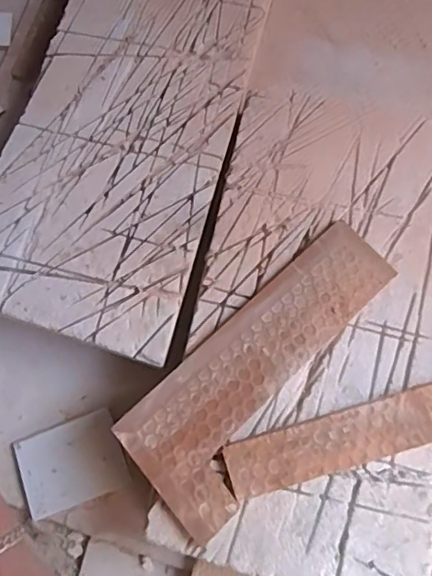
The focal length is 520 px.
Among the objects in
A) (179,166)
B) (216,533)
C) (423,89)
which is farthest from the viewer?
(423,89)

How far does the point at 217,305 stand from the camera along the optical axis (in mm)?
439

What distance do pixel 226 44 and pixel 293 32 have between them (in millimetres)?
129

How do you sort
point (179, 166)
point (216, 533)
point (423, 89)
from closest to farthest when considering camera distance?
1. point (216, 533)
2. point (179, 166)
3. point (423, 89)

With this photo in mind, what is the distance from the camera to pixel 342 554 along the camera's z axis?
420mm

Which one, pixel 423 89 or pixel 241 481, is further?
pixel 423 89

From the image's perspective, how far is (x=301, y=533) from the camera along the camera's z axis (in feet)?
1.371

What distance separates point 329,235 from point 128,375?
21.6 cm

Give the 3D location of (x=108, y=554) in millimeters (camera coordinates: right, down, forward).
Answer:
(-94, 219, 477)

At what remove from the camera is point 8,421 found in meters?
0.479

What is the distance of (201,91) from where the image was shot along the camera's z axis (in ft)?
1.550

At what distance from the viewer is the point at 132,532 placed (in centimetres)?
47.0

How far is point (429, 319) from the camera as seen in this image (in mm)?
456

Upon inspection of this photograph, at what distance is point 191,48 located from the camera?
18.93 inches

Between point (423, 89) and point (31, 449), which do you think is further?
point (423, 89)

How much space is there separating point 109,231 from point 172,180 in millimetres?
72

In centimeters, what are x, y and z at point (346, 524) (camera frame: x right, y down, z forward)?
(8.8, 16.1, 42.4)

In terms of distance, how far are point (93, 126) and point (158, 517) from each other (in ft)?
1.051

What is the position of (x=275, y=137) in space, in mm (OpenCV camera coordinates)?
(52, -137, 468)

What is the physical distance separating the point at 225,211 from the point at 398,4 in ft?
1.183

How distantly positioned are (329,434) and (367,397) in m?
0.043

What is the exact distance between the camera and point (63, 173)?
0.445 meters
